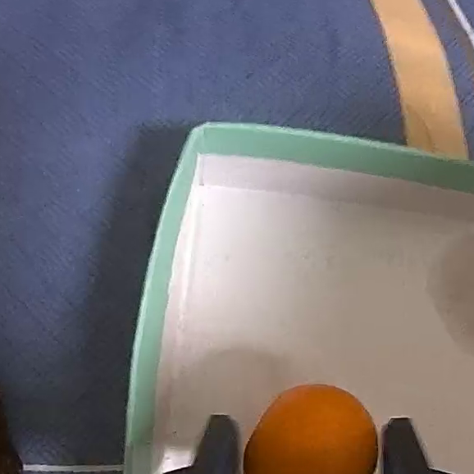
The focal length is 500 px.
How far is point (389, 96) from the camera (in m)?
0.180
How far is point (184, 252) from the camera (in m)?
0.143
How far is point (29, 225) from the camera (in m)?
0.141
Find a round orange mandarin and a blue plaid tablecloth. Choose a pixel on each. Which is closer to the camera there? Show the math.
Round orange mandarin: pixel (311, 454), depth ≈ 9.6 cm
Blue plaid tablecloth: pixel (100, 65), depth ≈ 16.0 cm
Depths: 9.6 < 16.0
Closer to the camera: round orange mandarin
